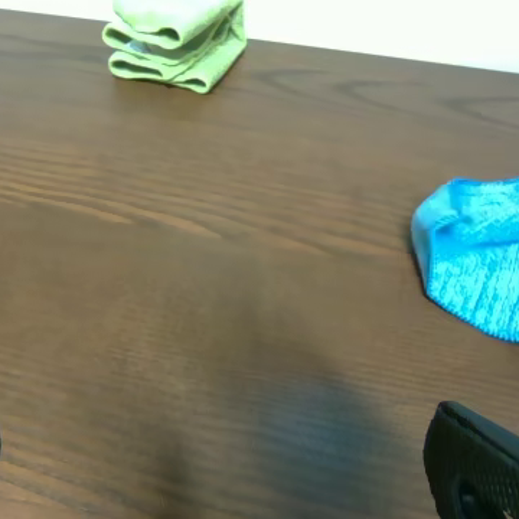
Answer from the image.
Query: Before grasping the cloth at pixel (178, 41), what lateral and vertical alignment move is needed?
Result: Left by 2.8 centimetres and up by 6.4 centimetres
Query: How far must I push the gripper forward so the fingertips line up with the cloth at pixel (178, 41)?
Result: 40.4 centimetres
